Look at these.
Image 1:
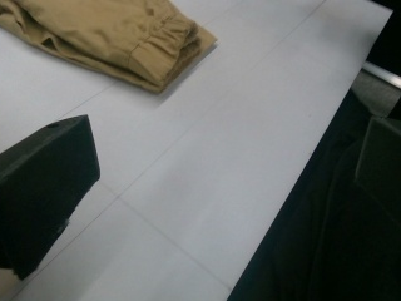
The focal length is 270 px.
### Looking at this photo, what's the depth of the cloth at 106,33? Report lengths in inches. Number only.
10.7

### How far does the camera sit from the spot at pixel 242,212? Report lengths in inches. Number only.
8.7

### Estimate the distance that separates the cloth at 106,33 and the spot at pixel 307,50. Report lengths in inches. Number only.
10.2

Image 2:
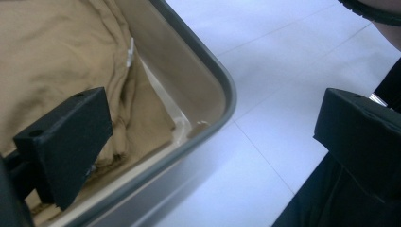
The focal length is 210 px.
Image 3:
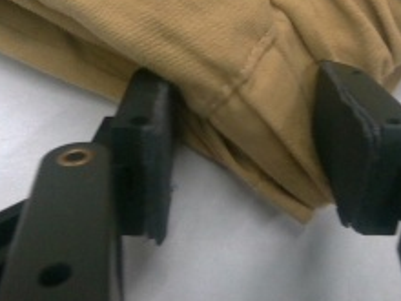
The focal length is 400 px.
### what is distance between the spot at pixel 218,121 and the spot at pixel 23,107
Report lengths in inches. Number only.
2.2

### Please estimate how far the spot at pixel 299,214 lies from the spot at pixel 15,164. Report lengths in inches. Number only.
2.8

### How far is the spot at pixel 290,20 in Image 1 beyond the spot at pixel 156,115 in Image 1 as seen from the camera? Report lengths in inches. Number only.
5.5

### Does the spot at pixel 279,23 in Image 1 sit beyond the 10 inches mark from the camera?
Yes

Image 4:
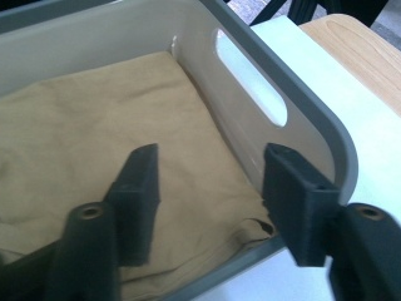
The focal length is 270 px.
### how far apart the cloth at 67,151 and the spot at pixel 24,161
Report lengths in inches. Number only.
1.0

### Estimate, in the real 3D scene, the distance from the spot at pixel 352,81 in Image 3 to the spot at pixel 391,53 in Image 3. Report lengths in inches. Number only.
0.9

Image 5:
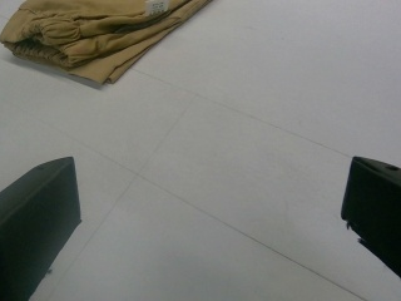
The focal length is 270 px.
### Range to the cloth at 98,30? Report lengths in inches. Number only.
10.0

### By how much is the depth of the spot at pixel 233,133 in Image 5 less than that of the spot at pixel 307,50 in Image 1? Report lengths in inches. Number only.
5.5

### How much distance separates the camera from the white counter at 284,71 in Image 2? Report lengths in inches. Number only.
13.0

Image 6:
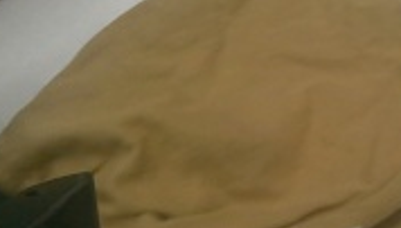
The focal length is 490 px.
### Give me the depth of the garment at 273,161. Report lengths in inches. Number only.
7.5

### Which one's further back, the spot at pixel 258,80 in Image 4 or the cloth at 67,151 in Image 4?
spot at pixel 258,80 in Image 4

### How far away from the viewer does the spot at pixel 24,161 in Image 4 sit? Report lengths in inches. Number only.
6.2

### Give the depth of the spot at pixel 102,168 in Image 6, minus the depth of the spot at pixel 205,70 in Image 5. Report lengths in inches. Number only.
-2.9

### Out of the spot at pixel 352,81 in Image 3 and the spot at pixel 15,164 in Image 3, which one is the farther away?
spot at pixel 15,164 in Image 3

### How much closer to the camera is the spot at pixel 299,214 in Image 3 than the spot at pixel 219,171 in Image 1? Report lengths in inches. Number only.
5.7

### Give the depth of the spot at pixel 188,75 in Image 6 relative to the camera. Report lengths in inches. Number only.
8.8

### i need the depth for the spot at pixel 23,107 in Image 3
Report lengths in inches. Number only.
4.2

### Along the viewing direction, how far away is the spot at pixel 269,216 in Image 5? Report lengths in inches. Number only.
7.5

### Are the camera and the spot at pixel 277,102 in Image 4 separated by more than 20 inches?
No

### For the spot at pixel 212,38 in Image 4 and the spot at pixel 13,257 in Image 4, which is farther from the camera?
spot at pixel 212,38 in Image 4

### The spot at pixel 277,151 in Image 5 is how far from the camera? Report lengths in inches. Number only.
8.5

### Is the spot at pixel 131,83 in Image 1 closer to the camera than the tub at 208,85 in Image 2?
No

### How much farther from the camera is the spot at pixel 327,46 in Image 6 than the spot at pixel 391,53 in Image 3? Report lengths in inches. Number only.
5.1

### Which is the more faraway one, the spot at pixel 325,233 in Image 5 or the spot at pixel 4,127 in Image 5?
spot at pixel 4,127 in Image 5

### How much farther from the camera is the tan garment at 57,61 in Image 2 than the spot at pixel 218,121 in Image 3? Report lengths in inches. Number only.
3.8

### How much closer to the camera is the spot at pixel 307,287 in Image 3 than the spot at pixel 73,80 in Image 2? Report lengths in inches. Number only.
3.0

